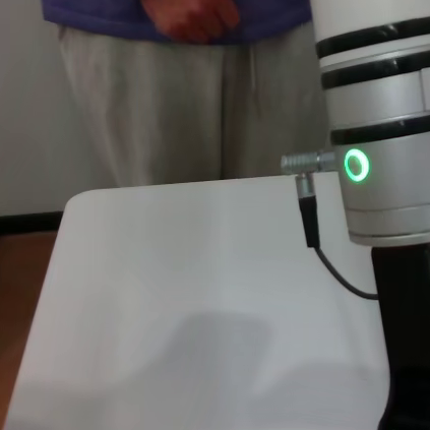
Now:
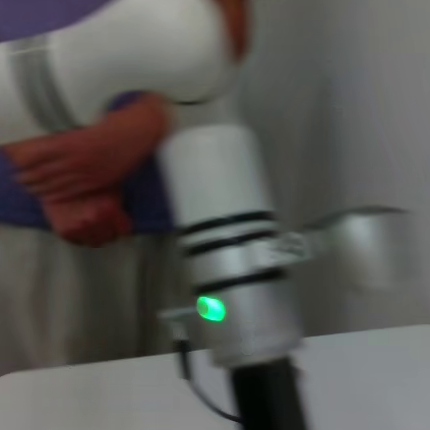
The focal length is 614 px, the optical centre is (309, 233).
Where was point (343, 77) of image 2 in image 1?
out of view
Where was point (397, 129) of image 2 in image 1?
out of view
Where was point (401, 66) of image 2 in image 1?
out of view
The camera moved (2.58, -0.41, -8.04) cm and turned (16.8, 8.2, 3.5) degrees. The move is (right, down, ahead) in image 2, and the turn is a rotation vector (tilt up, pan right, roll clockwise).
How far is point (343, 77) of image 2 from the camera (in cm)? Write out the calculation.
Same point in image 1: out of view, so can't triangulate
Depth ≈ 98.0 cm
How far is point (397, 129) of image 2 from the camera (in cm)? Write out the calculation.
Same point in image 1: out of view, so can't triangulate
Depth ≈ 85.2 cm
